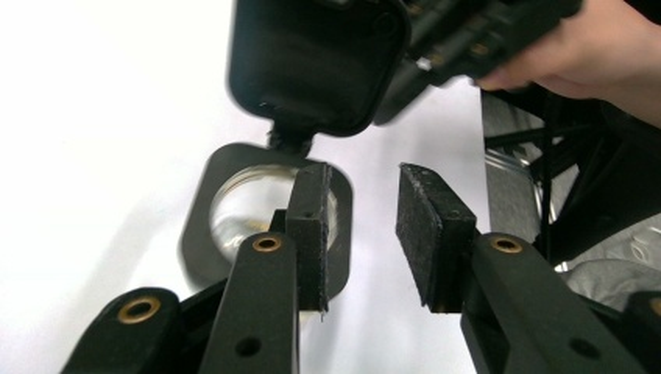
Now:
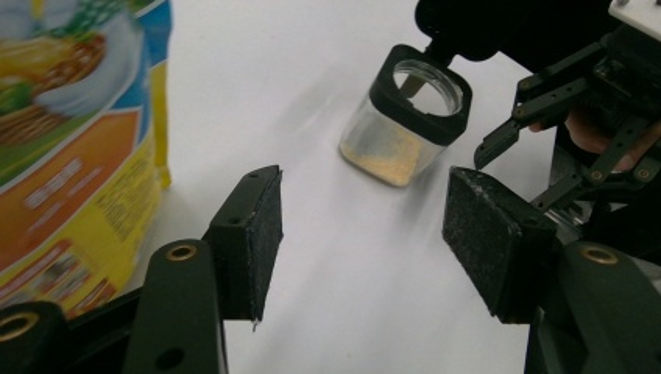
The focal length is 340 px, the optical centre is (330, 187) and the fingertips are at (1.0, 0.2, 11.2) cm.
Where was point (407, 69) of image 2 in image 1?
[246, 181]
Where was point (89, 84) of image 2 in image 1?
out of view
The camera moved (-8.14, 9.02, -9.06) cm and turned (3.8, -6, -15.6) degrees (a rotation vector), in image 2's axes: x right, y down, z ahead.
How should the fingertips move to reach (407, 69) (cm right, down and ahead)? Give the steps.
In image 1: (246, 181)
Lens distortion: small
With the camera's turn undone = (246, 181) rotated by (-3.8, 6, 15.6) degrees = (284, 186)
Shift in x = 284 − 407 = -123 px
Pixels from centre = 284 − 330 = -46 px
Depth = (focal length × move right − pixels from centre × move ahead) ÷ shift = (340 × (-8.14) − (-46) × (-9.06)) ÷ (-123) = (-2767.6 − 416.76) ÷ (-123) = -3184.36 ÷ (-123) = 25.9 cm
Right of the camera = (x − centre x) × depth ÷ focal length = (407 − 330) × 25.9 ÷ 340 = 5.9 cm
Down from the camera = (y − centre y) × depth ÷ focal length = (69 − 187) × 25.9 ÷ 340 = -9.0 cm
From the fingertips = (right, down, depth) − fingertips = (5.9, -9.0, 25.9) − (1.0, 0.2, 11.2) = (4.9, -9.2, 14.7) cm
Would closing now pinch that exact spot? no
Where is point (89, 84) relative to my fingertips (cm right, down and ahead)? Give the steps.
In image 1: out of view, so can't triangulate
Estimated depth ≈ 10.1 cm
Right of the camera = (x − centre x) × depth ÷ focal length = (89 − 330) × 10.1 ÷ 340 = -7.2 cm
Down from the camera = (y − centre y) × depth ÷ focal length = (84 − 187) × 10.1 ÷ 340 = -3.1 cm
From the fingertips = (right, down, depth) − fingertips = (-7.2, -3.1, 10.1) − (1.0, 0.2, 11.2) = (-8.2, -3.3, -1.1) cm
Would closing now pinch that exact spot? no
